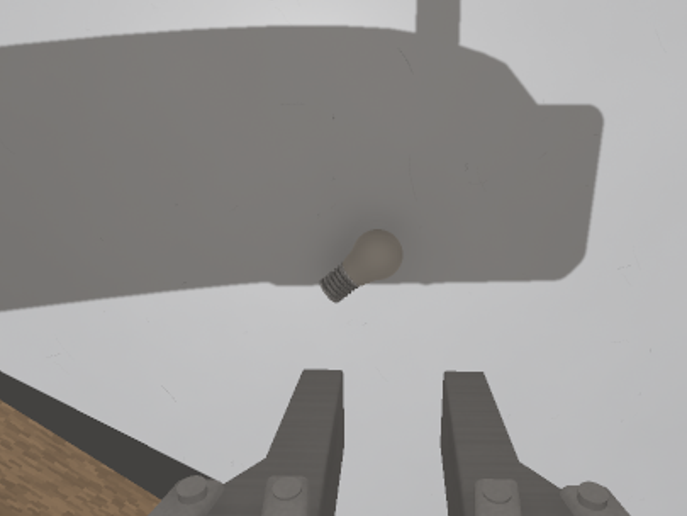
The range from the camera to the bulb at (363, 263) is 202 millimetres.
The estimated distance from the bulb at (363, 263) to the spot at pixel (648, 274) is 123 millimetres.
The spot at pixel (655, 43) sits 187 millimetres from the camera.
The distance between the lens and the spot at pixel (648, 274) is 220 millimetres.
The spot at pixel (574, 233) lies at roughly 214 millimetres from the camera.
